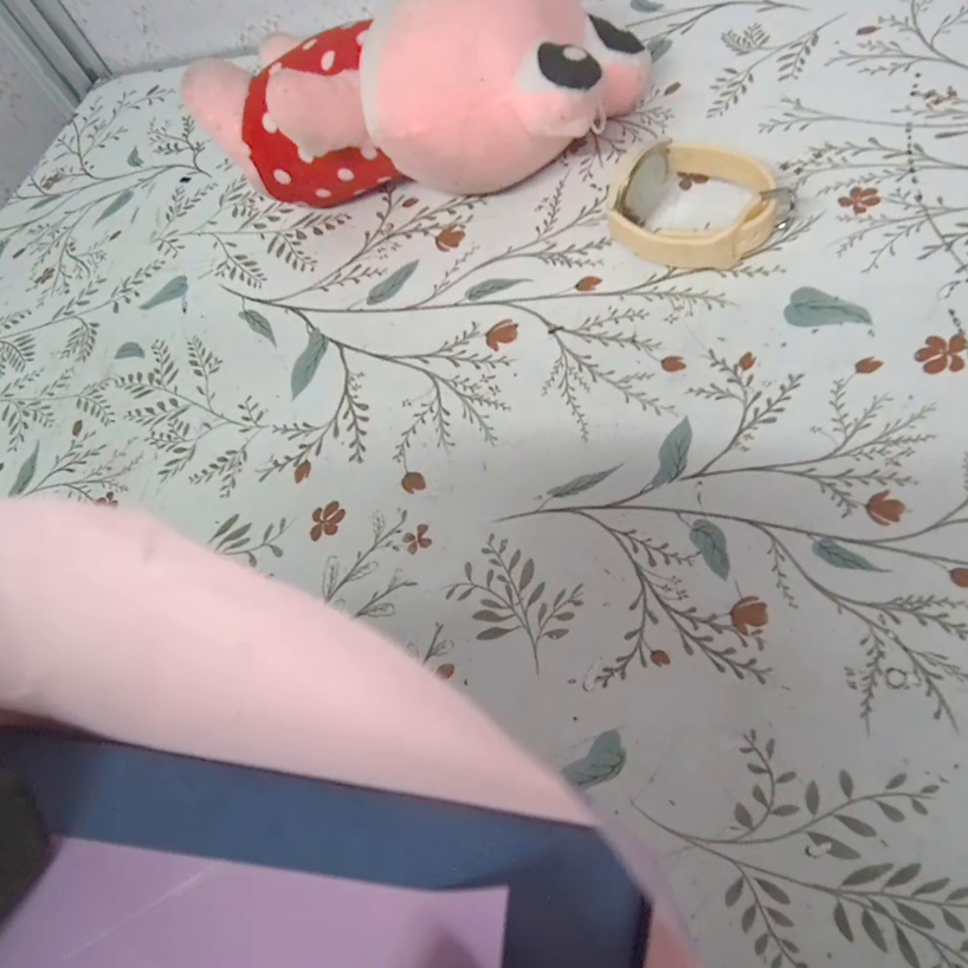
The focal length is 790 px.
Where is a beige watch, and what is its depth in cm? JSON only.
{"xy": [653, 163], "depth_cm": 32.2}
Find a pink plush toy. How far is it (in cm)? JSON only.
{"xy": [456, 89], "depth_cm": 32.3}
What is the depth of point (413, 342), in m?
0.357
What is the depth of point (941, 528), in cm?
24.3
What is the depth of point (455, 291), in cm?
36.4
